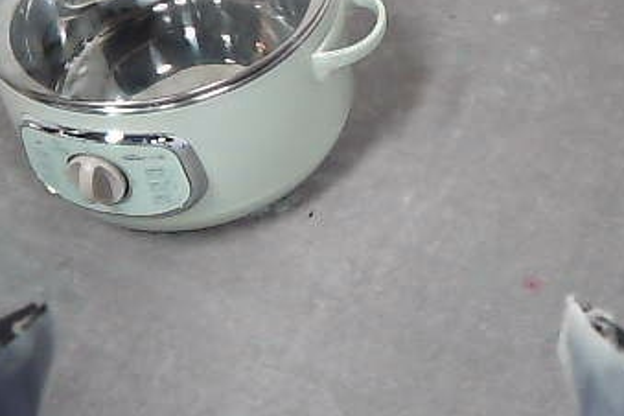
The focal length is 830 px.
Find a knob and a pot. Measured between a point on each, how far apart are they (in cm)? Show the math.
Knob: at (98, 177), depth ≈ 50.1 cm
Pot: at (131, 116), depth ≈ 47.9 cm
Difference in the image plane ≈ 4.3 cm
Depth difference = 50.1 − 47.9 = 2.2 cm
Distance = √(difference in the image plane² + depth difference²) = √(4.3² + 2.2²) = 4.8 cm
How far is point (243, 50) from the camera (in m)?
0.644
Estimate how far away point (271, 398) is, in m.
0.496
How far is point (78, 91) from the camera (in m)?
0.603
